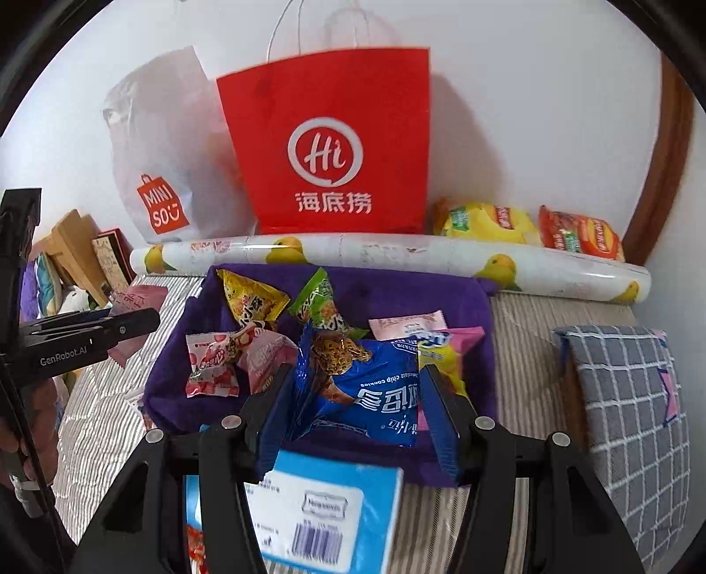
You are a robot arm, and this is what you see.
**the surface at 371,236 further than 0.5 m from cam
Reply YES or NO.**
NO

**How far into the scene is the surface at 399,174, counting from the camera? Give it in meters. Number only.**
0.271

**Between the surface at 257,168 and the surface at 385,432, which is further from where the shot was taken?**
surface at 257,168

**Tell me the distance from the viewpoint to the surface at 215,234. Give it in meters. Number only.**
0.347

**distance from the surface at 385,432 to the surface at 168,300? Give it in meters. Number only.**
0.403

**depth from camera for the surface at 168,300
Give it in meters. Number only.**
0.352

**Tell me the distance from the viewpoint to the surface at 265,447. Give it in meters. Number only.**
0.067

